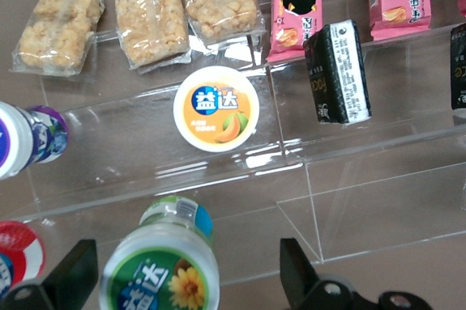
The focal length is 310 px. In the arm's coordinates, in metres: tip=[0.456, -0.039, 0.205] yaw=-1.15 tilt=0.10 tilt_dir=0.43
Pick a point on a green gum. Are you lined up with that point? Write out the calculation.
Green gum: at (161, 278)
Going straight down, the gripper lands at: (191, 241)
Offset right in the image ≈ -0.012 m
Offset up in the image ≈ -0.009 m
Image right, in the arm's axes = (cos(yaw), sin(yaw)) = (cos(-1.15), sin(-1.15)) = (0.408, -0.913)
Image up, in the arm's axes = (-sin(yaw), cos(yaw)) = (0.913, 0.408)
Move = offset right × image right + offset up × image up = -0.012 × (0.408, -0.913) + (-0.009) × (0.913, 0.408) = (-0.013, 0.007) m
New position = tip + move = (0.456, -0.039) + (-0.013, 0.007) = (0.443, -0.032) m
Length of the move = √((-0.013)² + 0.007²) = 0.015 m
Lined up (within 0.02 m)? 0.015 < 0.02, so yes
